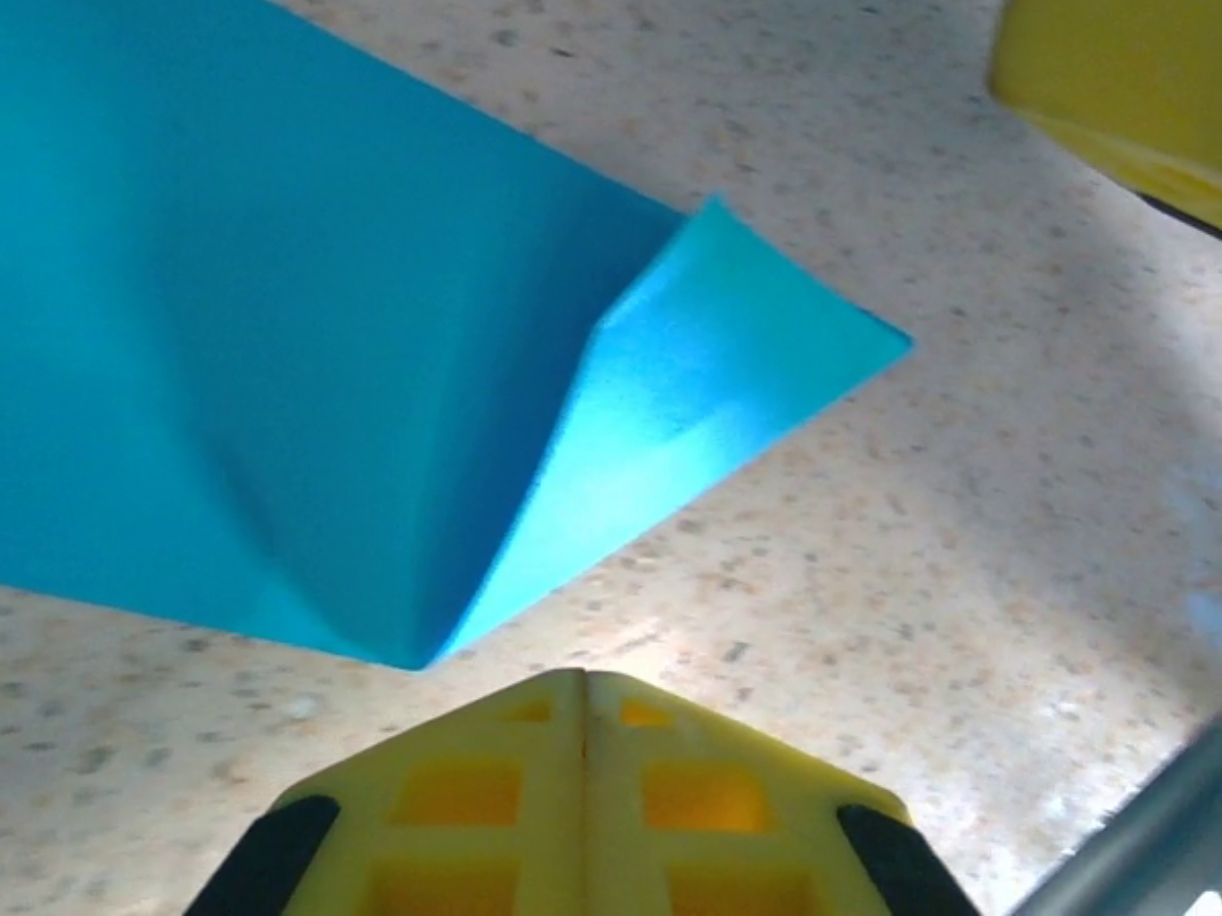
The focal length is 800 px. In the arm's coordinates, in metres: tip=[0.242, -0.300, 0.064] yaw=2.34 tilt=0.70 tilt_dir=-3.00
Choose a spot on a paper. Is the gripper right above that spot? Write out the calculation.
Paper: pixel (288, 325)
Spot straight below the gripper: (456, 641)
Offset right in the image ≈ -0.029 m
Offset up in the image ≈ 0.053 m
Image right, in the arm's axes = (cos(yaw), sin(yaw)) = (cos(2.34), sin(2.34)) = (-0.696, 0.718)
Image up, in the arm's axes = (-sin(yaw), cos(yaw)) = (-0.718, -0.696)
Move = offset right × image right + offset up × image up = -0.029 × (-0.696, 0.718) + 0.053 × (-0.718, -0.696) = (-0.018, -0.058) m
Target = tip + move = (0.242, -0.300) + (-0.018, -0.058) = (0.224, -0.358) m
Distance to move = √((-0.018)² + (-0.058)²) = 0.061 m
Lined up (within 0.02 m)? 0.061 ≥ 0.02, so no
